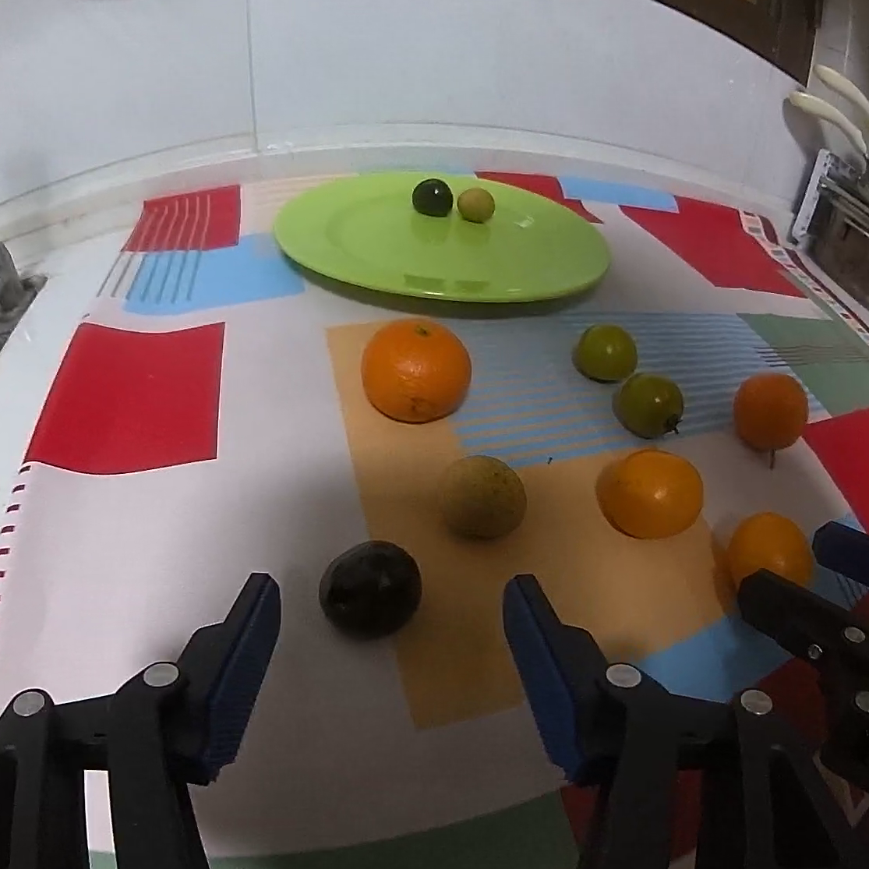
Q: Suppose a toy car drives from the orange-yellow fruit at (771, 542) straight to the photo's left side. Does it have to cross the middle of the photo?
A: yes
Q: After the dark round fruit at (372, 588) and the orange-yellow fruit at (771, 542) trade places, the orange-yellow fruit at (771, 542) ends up on which side of where it started in the image, left or right?
A: left
